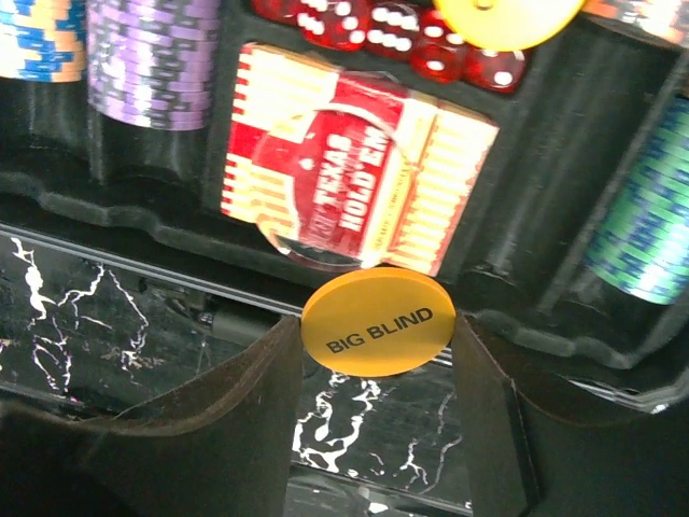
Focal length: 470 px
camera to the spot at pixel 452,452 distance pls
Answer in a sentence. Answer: The estimated depth of the spot at pixel 452,452 from the camera is 29.1 cm.
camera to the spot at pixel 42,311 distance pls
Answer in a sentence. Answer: The estimated depth of the spot at pixel 42,311 from the camera is 27.4 cm.
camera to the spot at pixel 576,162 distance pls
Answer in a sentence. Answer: The estimated depth of the spot at pixel 576,162 from the camera is 18.0 cm.
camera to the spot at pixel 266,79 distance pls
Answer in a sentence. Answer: The estimated depth of the spot at pixel 266,79 from the camera is 16.3 cm.
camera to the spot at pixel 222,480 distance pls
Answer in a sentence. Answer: The estimated depth of the spot at pixel 222,480 from the camera is 6.6 cm.
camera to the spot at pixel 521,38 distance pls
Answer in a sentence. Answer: The estimated depth of the spot at pixel 521,38 from the camera is 14.3 cm.
